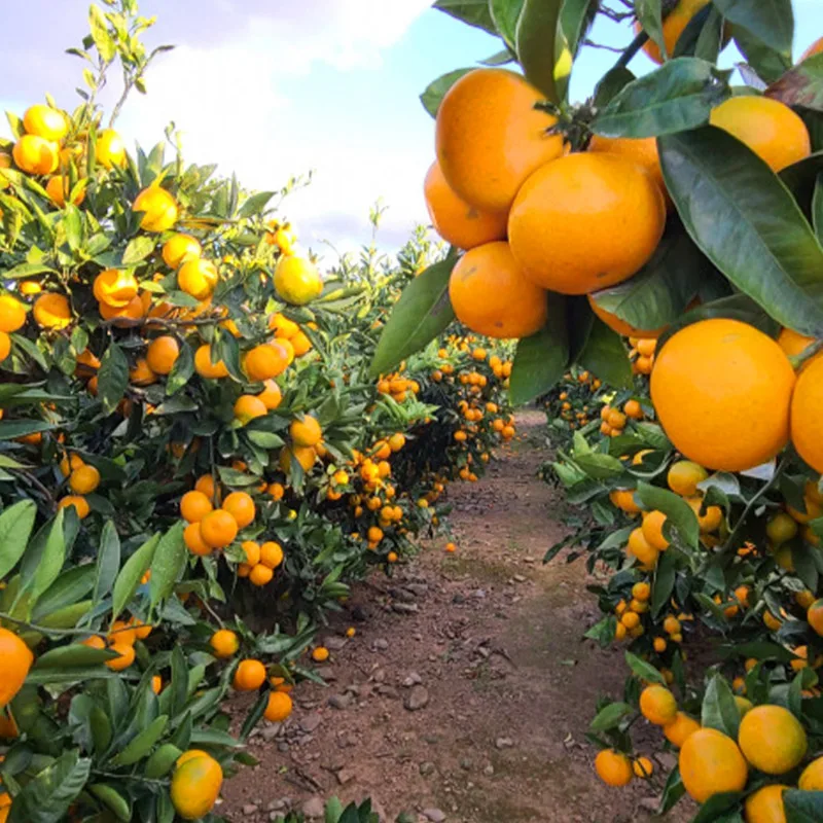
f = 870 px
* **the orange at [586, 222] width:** 0.07 m
